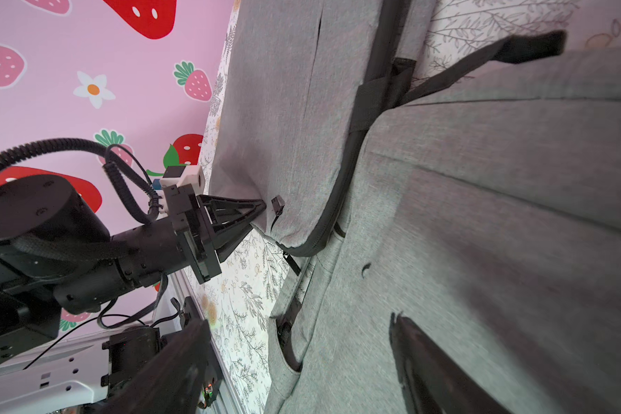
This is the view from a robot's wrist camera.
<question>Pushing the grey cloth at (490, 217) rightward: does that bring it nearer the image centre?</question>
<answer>No</answer>
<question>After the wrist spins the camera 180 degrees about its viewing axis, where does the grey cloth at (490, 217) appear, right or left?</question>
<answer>Left</answer>
